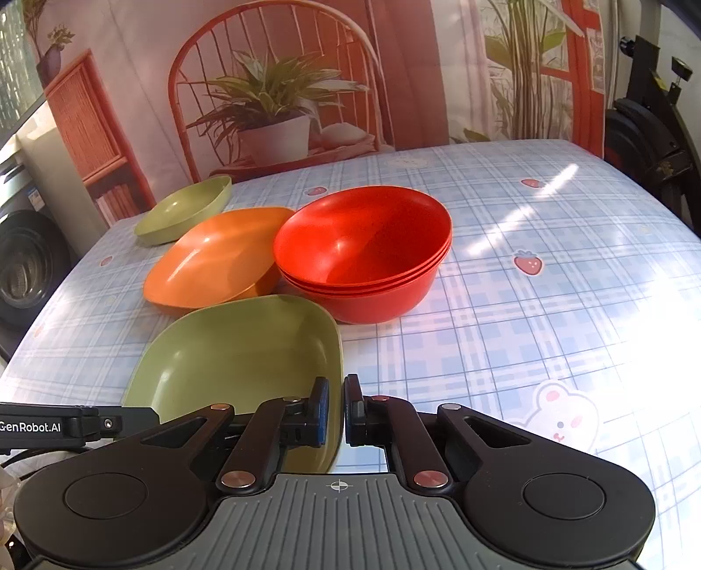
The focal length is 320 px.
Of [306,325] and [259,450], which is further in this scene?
[306,325]

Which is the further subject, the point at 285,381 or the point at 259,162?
the point at 259,162

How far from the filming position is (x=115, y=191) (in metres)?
0.63

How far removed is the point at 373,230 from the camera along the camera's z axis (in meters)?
0.26

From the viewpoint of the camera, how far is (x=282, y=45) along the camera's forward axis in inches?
17.19

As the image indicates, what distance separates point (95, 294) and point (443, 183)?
1.568ft

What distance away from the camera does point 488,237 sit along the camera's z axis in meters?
0.27

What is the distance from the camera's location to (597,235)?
0.770 ft

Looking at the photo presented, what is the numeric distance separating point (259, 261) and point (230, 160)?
0.41m

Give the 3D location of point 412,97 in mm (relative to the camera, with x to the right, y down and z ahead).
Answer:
(144, -388, 511)

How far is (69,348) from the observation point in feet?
0.97

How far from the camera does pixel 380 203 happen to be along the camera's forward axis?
251mm

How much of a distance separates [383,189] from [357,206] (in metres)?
0.03

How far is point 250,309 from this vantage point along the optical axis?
197 millimetres

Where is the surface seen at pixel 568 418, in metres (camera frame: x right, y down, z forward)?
(0.131, 0.063, 0.142)

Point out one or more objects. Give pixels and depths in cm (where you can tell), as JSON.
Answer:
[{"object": "washing machine", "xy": [22, 272]}, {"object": "bowls", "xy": [372, 248], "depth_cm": 26.0}, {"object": "orange plate", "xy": [218, 259], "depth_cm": 33.3}, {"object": "green plate", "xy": [236, 359], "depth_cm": 19.4}, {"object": "potted plant", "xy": [272, 114], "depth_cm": 53.4}]

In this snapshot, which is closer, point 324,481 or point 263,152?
point 324,481

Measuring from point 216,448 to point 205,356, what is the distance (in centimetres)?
13.3
